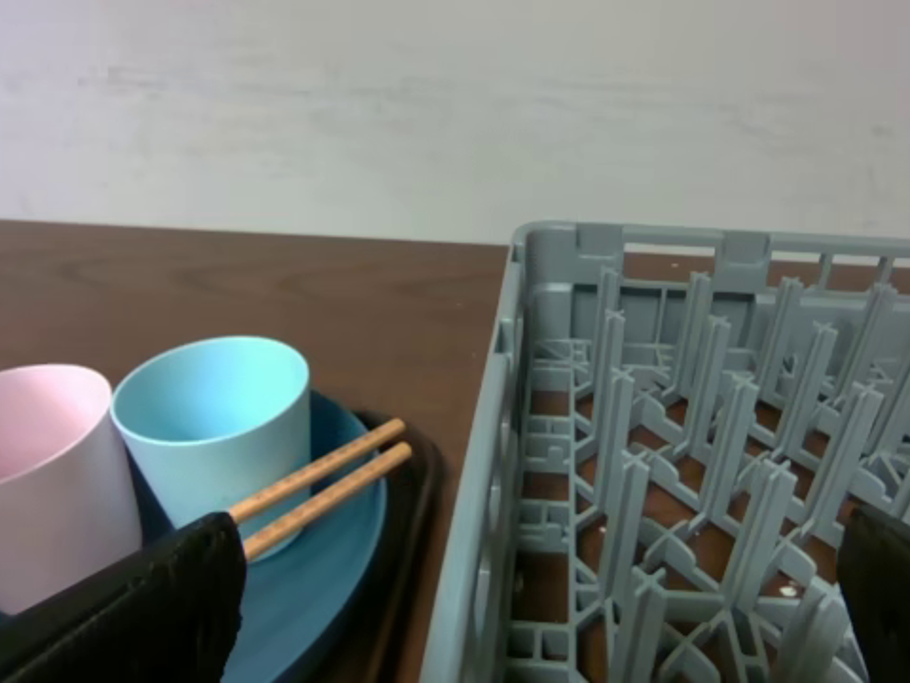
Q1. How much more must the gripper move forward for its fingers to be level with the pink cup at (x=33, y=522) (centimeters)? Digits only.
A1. 9.7

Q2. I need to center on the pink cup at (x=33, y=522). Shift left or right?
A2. left

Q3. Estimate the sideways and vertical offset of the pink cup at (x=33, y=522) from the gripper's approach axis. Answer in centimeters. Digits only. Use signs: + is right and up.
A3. -17.7, -7.8

